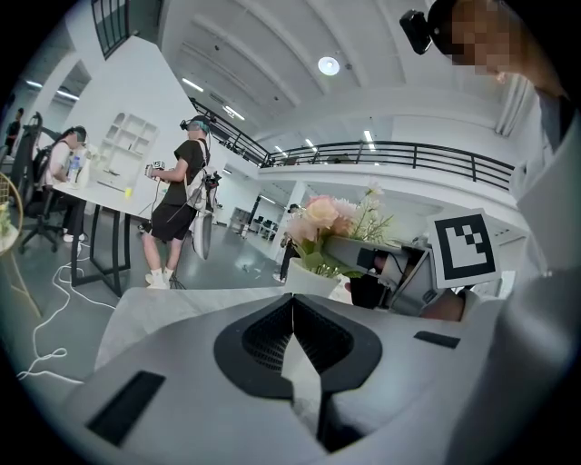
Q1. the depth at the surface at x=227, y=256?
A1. Depth: 3.05 m.

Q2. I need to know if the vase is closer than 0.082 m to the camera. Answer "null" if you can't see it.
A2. nope

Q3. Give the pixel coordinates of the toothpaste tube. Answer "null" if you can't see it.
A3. null

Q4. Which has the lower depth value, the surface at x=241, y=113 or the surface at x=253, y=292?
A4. The surface at x=253, y=292, I think.

